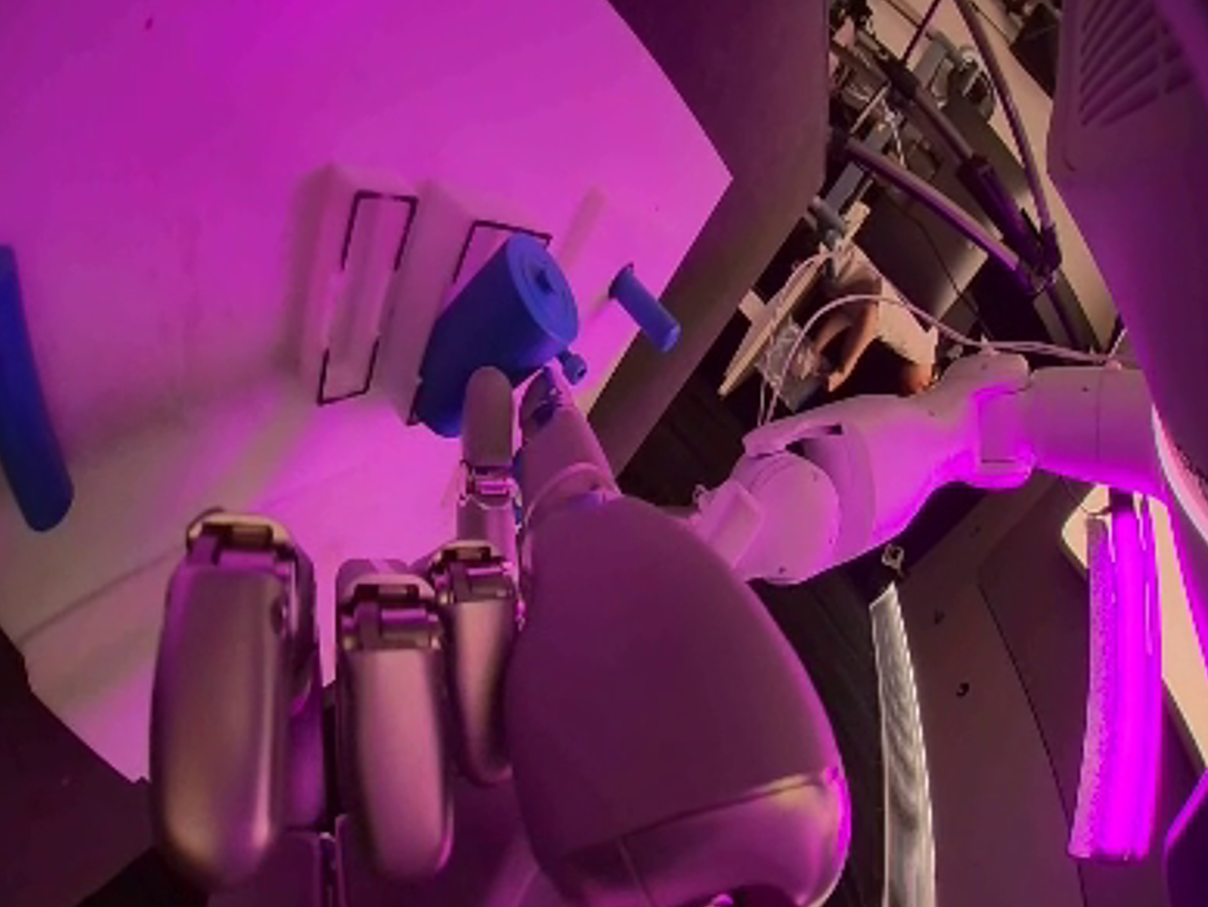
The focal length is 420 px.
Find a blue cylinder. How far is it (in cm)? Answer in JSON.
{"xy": [520, 309], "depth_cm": 11.2}
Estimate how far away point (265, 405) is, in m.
0.11
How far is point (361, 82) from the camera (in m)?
0.07
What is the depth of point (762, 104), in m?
0.20
